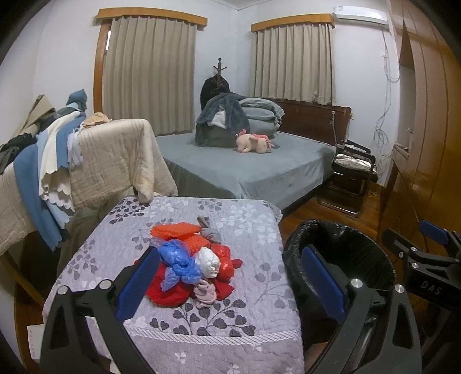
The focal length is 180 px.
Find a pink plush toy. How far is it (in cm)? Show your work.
Location: (247, 143)
Edges: (236, 140), (271, 142)
Apparent size = sqrt((271 - 236)^2 + (142 - 140)^2) = 35 px
Actual size ≈ 28.6 cm
Depth = focal length * actual size / apparent size = 180 * 28.6 / 35 = 147.1 cm
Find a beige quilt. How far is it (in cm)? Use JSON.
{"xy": [120, 152], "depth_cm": 54.8}
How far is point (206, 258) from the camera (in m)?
0.29
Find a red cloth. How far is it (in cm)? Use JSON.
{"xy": [173, 297], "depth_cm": 27.2}
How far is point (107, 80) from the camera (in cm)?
153.9
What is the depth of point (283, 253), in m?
0.40
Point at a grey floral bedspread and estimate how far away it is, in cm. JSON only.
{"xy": [250, 331], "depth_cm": 23.7}
